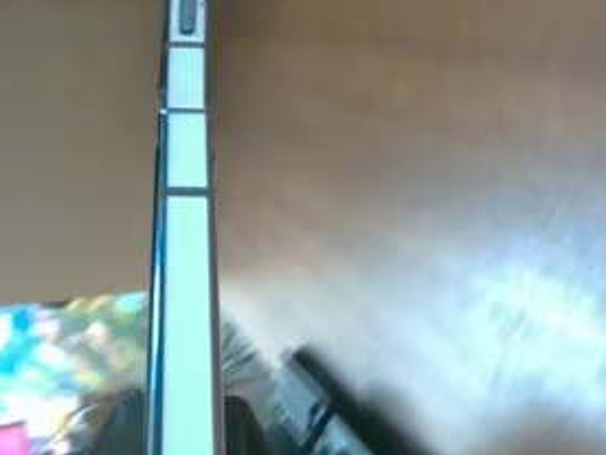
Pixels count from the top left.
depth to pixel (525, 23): 363 mm
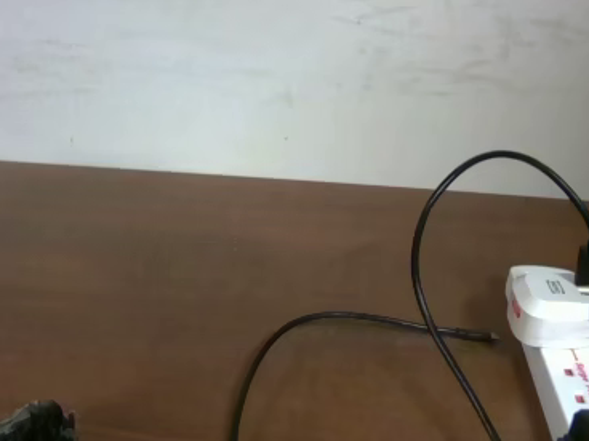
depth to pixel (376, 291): 429 mm
